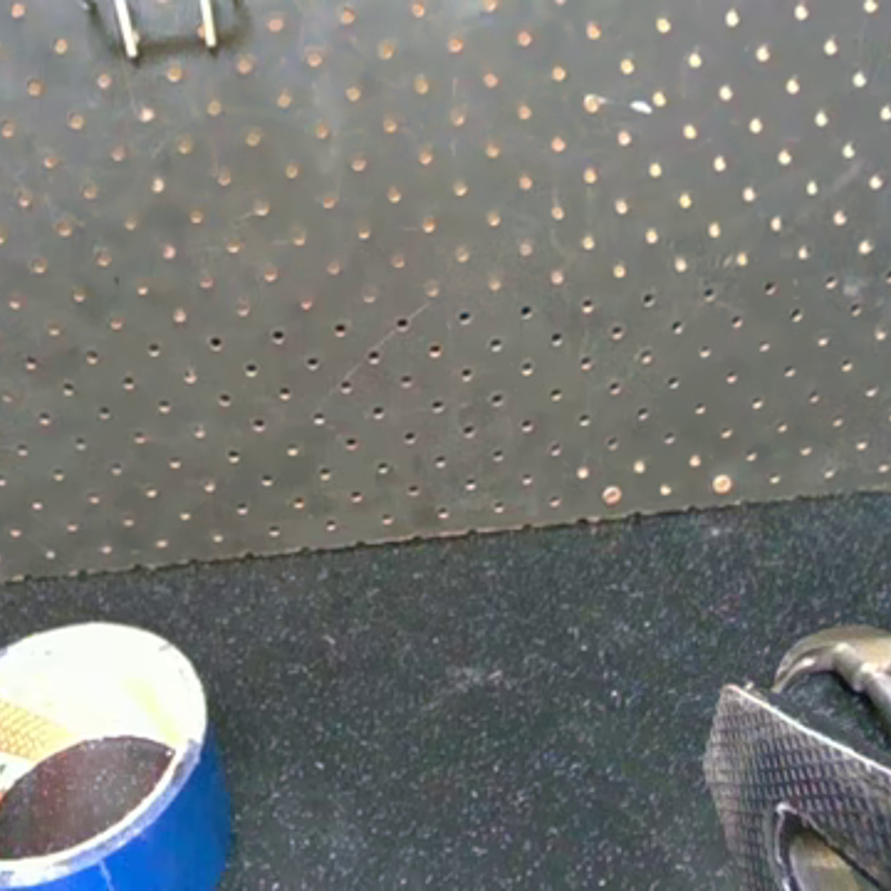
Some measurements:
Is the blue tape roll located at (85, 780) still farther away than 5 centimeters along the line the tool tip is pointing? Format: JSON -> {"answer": true}
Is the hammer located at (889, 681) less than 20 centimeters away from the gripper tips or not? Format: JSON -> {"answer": false}
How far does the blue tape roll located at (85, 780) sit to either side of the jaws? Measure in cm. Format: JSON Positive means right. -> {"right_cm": -9.0}
